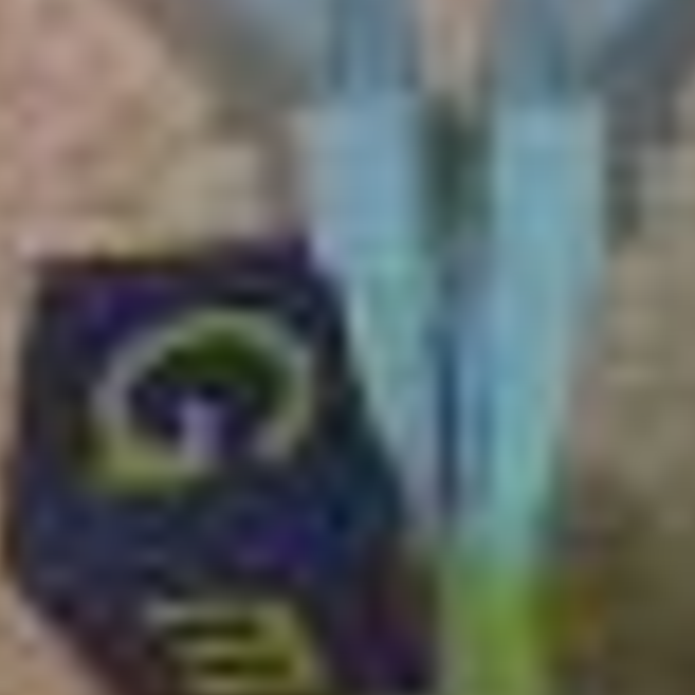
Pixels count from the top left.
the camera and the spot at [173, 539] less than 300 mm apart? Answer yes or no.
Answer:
Yes
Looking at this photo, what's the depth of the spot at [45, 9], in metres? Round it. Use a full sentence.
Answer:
From where the picture was taken, the spot at [45, 9] is about 0.31 m away.
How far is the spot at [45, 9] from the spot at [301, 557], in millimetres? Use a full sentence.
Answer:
The vector from the spot at [45, 9] to the spot at [301, 557] has a length of 150 mm.
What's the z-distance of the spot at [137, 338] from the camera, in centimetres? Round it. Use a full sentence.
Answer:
The estimated depth of the spot at [137, 338] from the camera is 18 cm.
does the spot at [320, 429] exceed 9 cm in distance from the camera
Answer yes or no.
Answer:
Yes
